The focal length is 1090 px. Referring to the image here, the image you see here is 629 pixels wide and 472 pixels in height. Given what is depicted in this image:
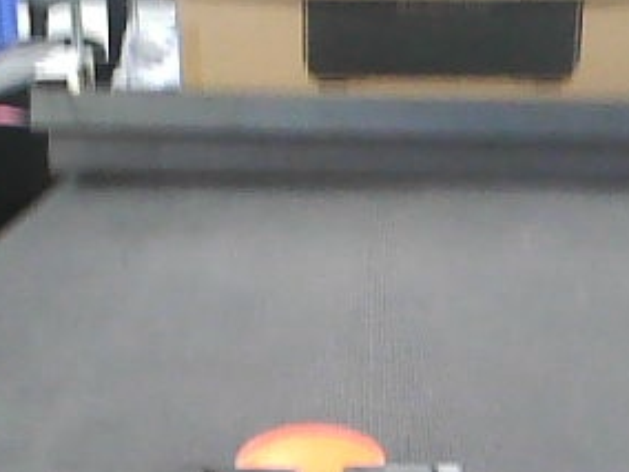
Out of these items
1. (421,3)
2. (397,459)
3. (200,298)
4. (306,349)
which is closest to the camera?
(397,459)

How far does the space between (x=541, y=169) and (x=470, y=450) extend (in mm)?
486

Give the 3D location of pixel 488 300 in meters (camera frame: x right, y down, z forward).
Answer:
(0.109, 0.040, 0.685)

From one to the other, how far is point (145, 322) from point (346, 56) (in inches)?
14.92

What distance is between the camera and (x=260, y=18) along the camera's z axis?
3.055 ft

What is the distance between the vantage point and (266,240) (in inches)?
31.57

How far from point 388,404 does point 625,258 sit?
28.9cm

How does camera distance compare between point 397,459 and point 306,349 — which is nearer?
point 397,459

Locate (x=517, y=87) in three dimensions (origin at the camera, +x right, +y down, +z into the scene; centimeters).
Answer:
(17.6, -12.9, 95.1)

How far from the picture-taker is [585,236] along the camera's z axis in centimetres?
81.3

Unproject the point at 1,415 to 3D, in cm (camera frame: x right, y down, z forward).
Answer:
(-15.3, 8.8, 53.6)

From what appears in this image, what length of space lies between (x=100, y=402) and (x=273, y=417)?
3.49 inches

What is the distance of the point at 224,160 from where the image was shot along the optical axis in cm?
95.1

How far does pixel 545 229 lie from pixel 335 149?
0.686ft

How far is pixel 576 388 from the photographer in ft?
1.85

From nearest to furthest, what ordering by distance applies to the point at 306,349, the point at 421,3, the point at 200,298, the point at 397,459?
the point at 397,459 < the point at 306,349 < the point at 200,298 < the point at 421,3

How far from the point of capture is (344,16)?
93.1 cm

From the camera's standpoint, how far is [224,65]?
3.091ft

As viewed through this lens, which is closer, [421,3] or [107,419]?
[107,419]

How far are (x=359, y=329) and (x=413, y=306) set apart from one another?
4.8cm

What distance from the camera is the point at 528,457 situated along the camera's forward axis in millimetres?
496

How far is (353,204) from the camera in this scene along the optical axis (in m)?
0.89
